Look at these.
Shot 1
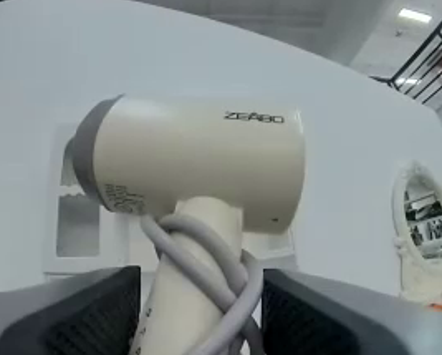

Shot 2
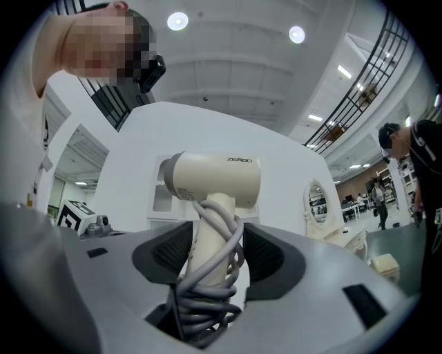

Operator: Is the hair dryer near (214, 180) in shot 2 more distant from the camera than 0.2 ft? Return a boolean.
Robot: true
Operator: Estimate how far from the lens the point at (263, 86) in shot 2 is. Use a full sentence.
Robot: The distance between the lens and the point at (263, 86) in shot 2 is 11.4 ft.
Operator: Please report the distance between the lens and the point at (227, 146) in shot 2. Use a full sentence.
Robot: In camera coordinates, the point at (227, 146) in shot 2 has a depth of 4.6 ft.
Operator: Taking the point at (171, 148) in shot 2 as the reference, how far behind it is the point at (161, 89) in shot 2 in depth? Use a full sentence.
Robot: The point at (161, 89) in shot 2 sits deeper in the scene than the point at (171, 148) in shot 2, by 6.0 ft.
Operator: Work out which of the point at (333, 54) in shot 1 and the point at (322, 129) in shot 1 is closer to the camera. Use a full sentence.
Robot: The nearer to the camera, of the point at (333, 54) in shot 1 and the point at (322, 129) in shot 1, is the point at (322, 129) in shot 1.
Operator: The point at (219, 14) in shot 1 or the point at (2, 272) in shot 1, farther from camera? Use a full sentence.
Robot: Of the point at (219, 14) in shot 1 and the point at (2, 272) in shot 1, the more remote from the camera is the point at (219, 14) in shot 1.
